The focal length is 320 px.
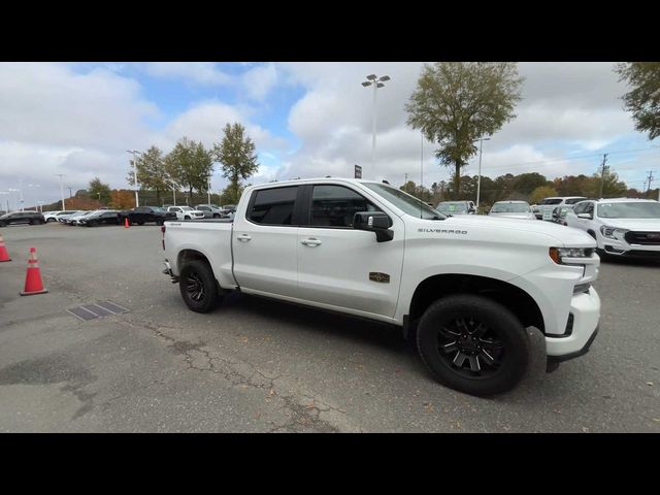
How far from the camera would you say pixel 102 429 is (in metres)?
2.30

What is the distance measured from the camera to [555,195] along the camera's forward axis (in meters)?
67.4

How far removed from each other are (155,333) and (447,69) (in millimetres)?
27375

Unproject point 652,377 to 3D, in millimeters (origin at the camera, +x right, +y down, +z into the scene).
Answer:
(2953, 1195, 2934)

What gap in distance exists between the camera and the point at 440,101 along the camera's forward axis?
25.3m

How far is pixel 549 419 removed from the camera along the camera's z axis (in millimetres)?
2424

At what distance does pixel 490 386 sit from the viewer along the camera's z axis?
2643 mm

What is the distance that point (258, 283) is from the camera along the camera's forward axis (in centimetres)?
409

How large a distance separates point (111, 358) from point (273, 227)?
2.24m

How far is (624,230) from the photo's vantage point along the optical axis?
7621mm

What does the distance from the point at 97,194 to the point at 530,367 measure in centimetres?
8304

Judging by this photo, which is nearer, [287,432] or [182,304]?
[287,432]

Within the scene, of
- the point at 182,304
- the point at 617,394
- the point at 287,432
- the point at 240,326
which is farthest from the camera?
the point at 182,304

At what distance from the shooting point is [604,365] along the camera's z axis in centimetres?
317

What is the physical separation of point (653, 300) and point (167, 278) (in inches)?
357

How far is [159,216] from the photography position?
101ft

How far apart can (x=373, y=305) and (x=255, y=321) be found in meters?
2.03

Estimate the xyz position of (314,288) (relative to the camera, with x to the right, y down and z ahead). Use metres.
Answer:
(-0.18, 0.45, 3.57)

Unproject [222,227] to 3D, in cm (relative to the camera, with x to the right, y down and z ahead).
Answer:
(-150, -28, 446)

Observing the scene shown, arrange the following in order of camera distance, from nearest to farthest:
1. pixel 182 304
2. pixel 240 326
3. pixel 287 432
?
pixel 287 432 → pixel 240 326 → pixel 182 304

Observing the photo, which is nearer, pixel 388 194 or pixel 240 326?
pixel 388 194

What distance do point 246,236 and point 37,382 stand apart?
8.03ft

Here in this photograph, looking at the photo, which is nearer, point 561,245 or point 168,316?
point 561,245
